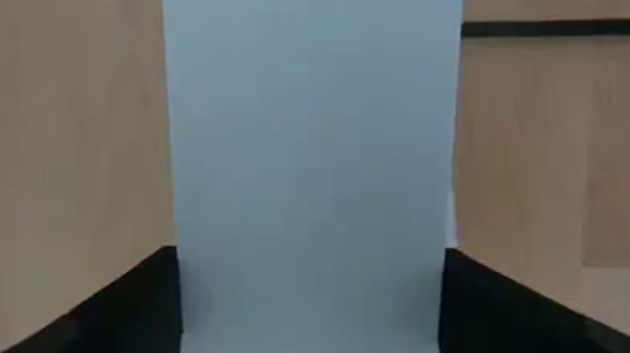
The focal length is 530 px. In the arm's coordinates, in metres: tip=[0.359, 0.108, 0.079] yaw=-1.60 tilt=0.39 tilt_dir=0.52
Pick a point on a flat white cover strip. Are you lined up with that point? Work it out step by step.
Flat white cover strip: at (308, 127)
Going straight down, the gripper lands at: (308, 265)
Gap right in the image ≈ 0.001 m
Gap up in the image ≈ 0.028 m
Image right, in the arm's axes = (cos(yaw), sin(yaw)) = (cos(-1.60), sin(-1.60)) = (-0.029, -1.000)
Image up, in the arm's axes = (-sin(yaw), cos(yaw)) = (1.000, -0.029)
Move = gap right · image right + gap up · image up = 0.001 · (-0.029, -1.000) + 0.028 · (1.000, -0.029) = (0.028, -0.002) m
New position = tip + move = (0.359, 0.108) + (0.028, -0.002) = (0.387, 0.106) m
Length of the move = √(0.028² + (-0.002)²) = 0.028 m
Lined up (within 0.02 m)? 0.028 ≥ 0.02, so no
